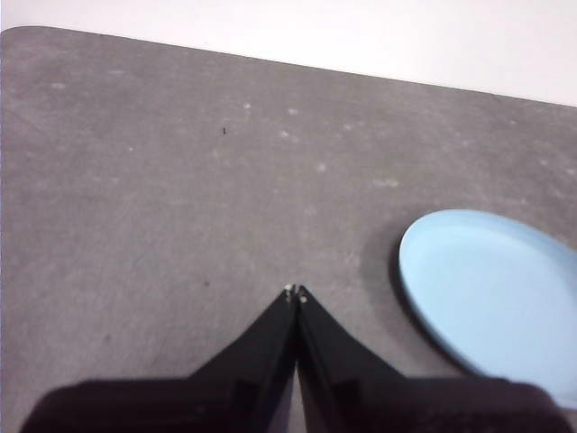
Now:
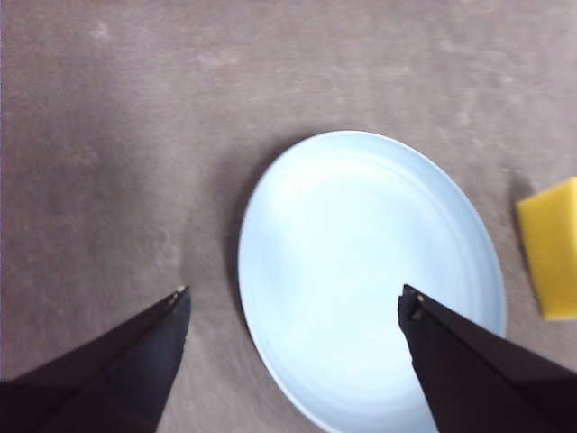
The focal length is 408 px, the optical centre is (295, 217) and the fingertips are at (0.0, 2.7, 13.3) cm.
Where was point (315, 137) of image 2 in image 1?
[450, 211]
